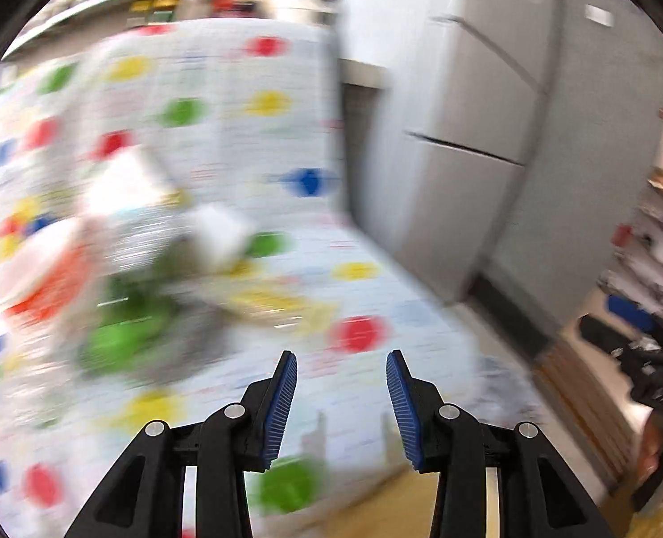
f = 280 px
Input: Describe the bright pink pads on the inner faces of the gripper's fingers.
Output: The pads are blue, not pink.
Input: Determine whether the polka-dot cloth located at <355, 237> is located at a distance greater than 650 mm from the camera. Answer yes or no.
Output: no
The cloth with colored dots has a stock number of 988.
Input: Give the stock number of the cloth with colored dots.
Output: 988
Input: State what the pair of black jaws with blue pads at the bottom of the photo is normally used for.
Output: They are used for gripping and holding objects.
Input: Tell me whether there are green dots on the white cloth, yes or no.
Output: Yes, there are green dots.
